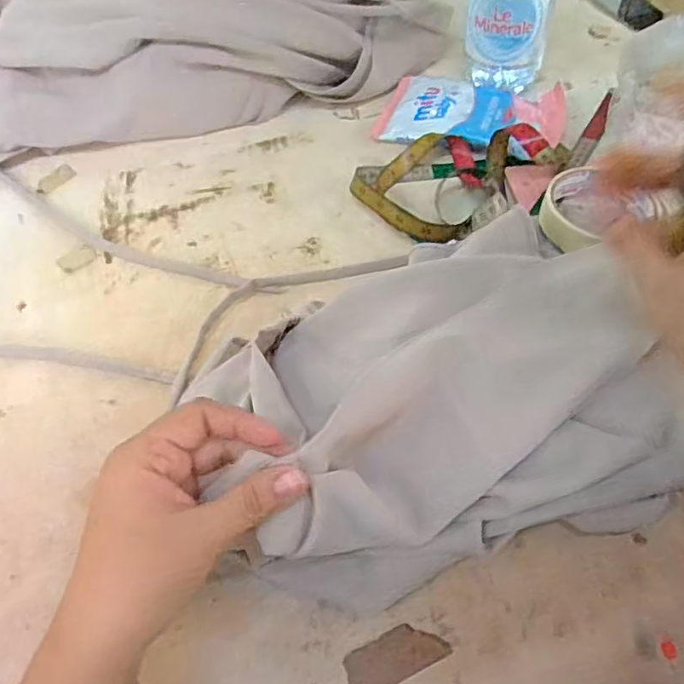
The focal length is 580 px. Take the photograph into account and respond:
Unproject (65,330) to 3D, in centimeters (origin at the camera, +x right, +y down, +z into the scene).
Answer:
(-22.2, -1.0, 47.5)

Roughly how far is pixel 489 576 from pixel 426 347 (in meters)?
0.134

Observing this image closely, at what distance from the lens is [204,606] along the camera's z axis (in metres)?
0.343

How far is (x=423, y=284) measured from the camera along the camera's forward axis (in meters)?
0.384

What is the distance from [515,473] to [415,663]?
117mm

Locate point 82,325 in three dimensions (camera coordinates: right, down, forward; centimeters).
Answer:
(-20.9, -1.4, 47.7)

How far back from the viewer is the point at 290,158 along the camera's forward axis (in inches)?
22.55

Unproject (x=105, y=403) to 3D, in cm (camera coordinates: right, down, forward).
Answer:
(-17.1, 4.4, 43.1)

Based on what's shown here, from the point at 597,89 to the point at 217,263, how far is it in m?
0.431

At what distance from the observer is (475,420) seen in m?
0.328

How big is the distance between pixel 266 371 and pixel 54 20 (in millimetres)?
538

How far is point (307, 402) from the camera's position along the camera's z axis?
34.6 cm

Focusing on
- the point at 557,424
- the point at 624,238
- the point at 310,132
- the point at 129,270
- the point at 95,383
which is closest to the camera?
the point at 624,238

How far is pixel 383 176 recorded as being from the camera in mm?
536

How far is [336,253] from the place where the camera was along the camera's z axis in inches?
19.53

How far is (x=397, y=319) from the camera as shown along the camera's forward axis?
1.224ft

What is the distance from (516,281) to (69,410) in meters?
0.327

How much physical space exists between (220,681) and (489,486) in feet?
0.587

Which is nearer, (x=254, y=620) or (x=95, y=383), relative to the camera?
(x=254, y=620)

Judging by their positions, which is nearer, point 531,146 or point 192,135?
point 531,146

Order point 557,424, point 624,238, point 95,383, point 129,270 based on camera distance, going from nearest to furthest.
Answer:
point 624,238 → point 557,424 → point 95,383 → point 129,270

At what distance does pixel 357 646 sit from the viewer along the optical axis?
0.333 meters

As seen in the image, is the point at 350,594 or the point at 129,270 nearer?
the point at 350,594
